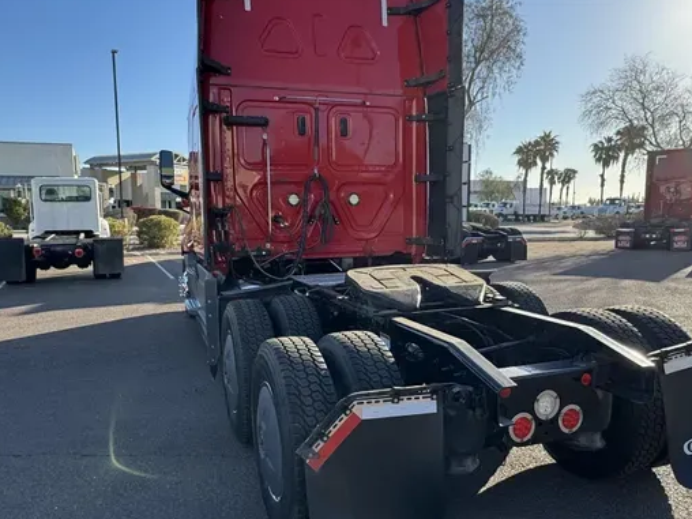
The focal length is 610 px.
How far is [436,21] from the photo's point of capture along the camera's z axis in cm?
596

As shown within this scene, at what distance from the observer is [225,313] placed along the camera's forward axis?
15.6 feet

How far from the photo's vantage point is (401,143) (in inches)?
243

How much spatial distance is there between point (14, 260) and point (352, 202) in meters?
9.82

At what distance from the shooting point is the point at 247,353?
414cm

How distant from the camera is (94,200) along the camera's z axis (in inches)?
586

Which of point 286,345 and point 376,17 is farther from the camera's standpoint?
point 376,17

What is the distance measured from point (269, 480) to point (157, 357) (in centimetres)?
417

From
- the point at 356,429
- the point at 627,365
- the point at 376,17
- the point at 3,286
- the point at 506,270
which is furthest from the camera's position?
the point at 506,270

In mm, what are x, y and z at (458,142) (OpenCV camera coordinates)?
(1086, -1128, 5914)

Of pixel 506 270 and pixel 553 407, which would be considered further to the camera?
pixel 506 270

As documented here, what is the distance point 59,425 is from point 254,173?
2.73 m

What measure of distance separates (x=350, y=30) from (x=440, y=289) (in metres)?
3.20

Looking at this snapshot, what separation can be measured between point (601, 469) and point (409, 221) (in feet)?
11.3

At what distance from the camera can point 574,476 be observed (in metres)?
3.52

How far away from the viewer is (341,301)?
422 centimetres

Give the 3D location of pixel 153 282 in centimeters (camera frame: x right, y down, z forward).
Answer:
(-427, 52, 1352)

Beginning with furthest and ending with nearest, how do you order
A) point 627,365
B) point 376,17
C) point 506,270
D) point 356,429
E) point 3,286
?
point 506,270
point 3,286
point 376,17
point 627,365
point 356,429

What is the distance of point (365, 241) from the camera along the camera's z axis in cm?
625

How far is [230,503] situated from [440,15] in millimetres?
4772

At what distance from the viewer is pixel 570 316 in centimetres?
355

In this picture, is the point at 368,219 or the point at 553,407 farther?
the point at 368,219

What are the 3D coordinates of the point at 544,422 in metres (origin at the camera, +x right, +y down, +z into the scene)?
(0.91, 0.75, 2.74)
